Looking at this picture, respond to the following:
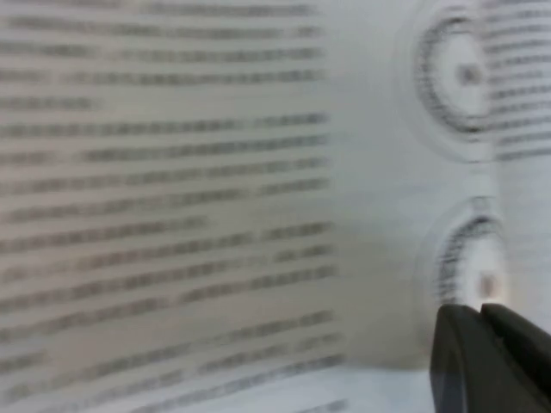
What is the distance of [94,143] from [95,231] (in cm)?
2.0

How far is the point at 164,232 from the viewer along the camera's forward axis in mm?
118

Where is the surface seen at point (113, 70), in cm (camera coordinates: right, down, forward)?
(-3.6, -3.3, 11.9)

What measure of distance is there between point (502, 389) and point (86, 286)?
8.2 centimetres

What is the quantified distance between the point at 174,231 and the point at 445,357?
0.064 metres

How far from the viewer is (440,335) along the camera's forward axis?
11.0 centimetres

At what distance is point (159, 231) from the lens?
118mm

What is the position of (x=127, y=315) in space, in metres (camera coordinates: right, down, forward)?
(-0.031, 0.022, 0.113)

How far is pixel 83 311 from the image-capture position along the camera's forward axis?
111 mm

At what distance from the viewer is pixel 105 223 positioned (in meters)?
0.114

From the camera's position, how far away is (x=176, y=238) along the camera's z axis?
119 millimetres

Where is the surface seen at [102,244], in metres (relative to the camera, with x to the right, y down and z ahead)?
(-0.037, 0.007, 0.114)

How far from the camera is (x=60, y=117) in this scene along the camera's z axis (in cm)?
11.4

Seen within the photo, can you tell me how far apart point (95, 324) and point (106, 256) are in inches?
0.57

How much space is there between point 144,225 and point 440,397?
73mm

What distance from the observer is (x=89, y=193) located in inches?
4.50

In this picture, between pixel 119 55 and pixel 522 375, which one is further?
pixel 119 55

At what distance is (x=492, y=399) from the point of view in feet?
0.247

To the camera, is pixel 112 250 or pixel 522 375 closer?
pixel 522 375

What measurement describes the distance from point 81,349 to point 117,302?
0.47 inches
